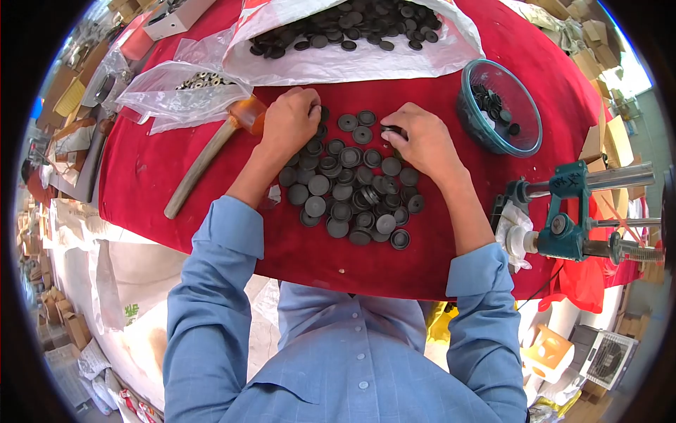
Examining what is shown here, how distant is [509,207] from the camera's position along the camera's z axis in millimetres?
326

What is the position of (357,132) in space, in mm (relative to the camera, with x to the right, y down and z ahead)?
(18, -152, 352)

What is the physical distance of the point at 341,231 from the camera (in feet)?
1.12

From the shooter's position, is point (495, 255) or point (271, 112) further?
point (271, 112)

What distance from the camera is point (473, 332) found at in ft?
0.77

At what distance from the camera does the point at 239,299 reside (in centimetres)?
28.3

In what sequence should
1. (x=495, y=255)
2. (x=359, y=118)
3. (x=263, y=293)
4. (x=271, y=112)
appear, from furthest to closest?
(x=263, y=293), (x=359, y=118), (x=271, y=112), (x=495, y=255)

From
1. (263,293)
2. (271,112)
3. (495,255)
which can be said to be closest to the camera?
(495,255)

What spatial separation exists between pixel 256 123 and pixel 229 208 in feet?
0.49

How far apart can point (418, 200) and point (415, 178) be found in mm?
37

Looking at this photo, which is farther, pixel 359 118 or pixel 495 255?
pixel 359 118

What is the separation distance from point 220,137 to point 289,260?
24.6 cm

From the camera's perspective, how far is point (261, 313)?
1003mm

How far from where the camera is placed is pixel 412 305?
522 mm

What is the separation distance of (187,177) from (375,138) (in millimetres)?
350

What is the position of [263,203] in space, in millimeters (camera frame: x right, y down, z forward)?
(-142, -29, 347)

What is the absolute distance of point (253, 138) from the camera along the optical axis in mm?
345

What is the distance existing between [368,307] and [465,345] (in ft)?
0.81

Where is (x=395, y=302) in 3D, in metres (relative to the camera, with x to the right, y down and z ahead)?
(0.123, 0.204, 0.508)

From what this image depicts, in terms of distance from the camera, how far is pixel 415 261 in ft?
1.17

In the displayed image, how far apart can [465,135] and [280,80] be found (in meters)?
0.36

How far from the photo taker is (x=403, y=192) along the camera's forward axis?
0.35 metres
